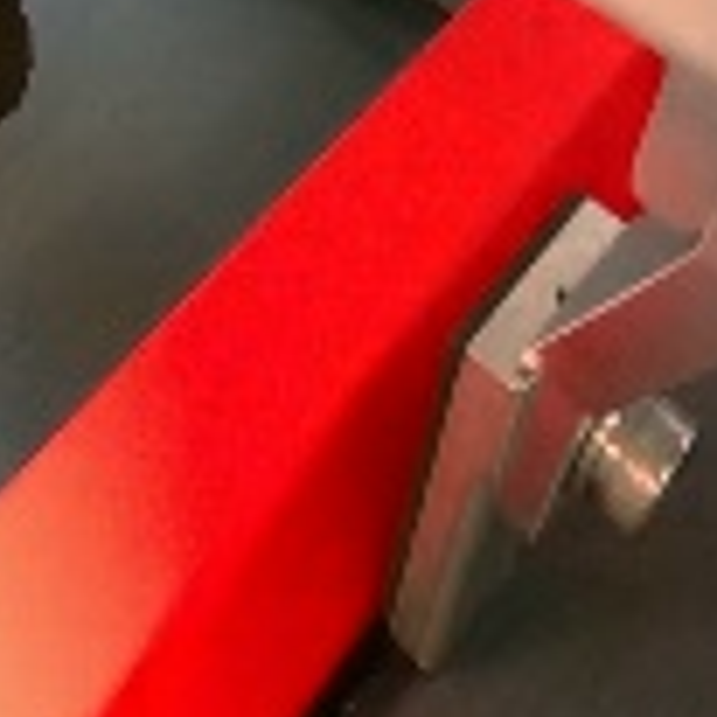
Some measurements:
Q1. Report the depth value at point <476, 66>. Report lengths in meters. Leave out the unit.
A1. 0.164

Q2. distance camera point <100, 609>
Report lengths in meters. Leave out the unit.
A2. 0.105

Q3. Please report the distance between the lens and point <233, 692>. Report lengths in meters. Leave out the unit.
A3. 0.113

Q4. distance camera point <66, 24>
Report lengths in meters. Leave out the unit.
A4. 0.211

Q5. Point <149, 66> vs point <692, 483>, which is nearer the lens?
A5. point <692, 483>

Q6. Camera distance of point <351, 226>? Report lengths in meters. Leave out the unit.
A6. 0.141

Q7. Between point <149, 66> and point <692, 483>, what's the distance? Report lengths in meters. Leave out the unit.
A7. 0.118

